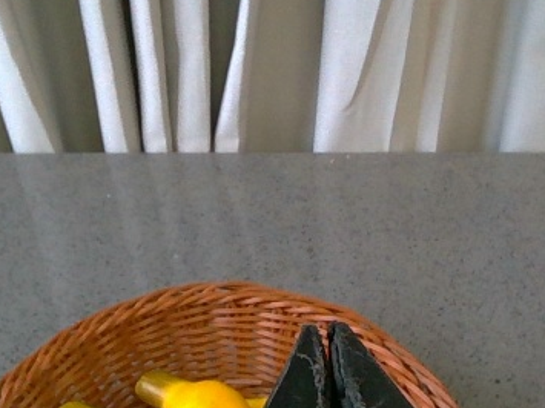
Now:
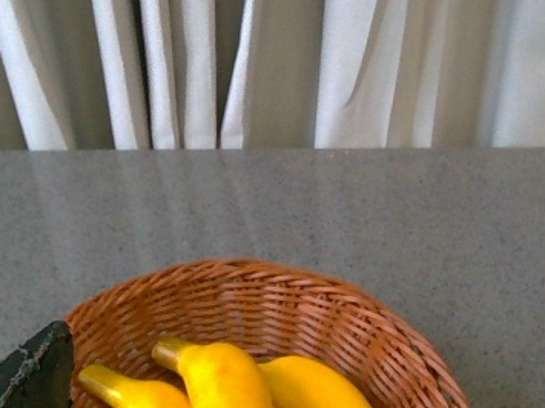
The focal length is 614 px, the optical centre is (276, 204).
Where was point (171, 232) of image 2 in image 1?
[161, 244]
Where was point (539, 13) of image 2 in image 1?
out of view
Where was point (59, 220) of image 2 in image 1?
[43, 230]
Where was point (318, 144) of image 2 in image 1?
[318, 148]
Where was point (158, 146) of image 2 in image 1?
[150, 149]
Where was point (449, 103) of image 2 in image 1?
[455, 106]
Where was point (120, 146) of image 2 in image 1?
[109, 149]
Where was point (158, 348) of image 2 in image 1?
[143, 384]
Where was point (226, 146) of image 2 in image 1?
[221, 150]
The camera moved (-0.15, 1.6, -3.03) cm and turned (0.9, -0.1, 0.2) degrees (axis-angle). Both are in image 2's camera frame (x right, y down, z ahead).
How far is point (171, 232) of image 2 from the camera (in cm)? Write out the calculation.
In image 1: (161, 244)
Lens distortion: small
With the camera's turn undone = (161, 244) rotated by (-0.9, 0.1, -0.2) degrees = (162, 254)
Disparity in y = 254 - 232 = 22 px
Pixels from centre = 254 - 204 = 50 px
Depth = (focal length · move down - pixels from centre · move ahead) / disparity = (614 · 1.6 - 50 · (-3.03)) / 22 = (982.4 - (-151.5)) / 22 = 1133.9 / 22 = 51.5 cm
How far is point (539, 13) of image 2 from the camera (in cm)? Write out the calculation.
In image 1: out of view, so can't triangulate
Depth ≈ 54.8 cm
